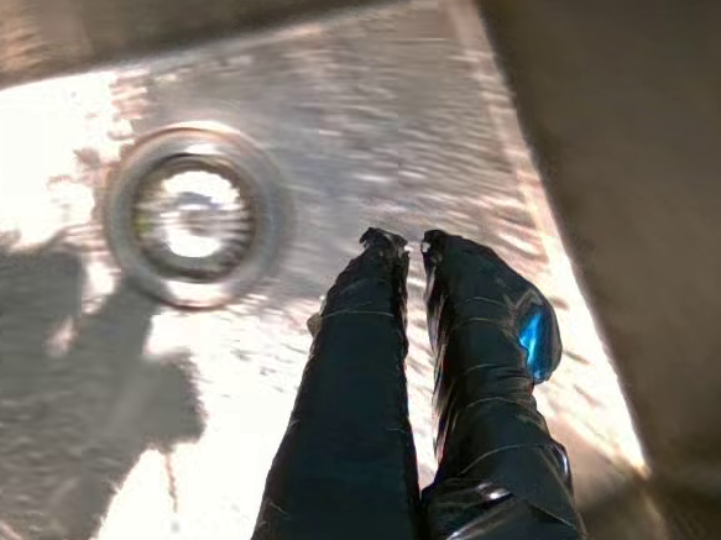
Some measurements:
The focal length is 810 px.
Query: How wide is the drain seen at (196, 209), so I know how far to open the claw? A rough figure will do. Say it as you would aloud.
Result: eleven centimetres
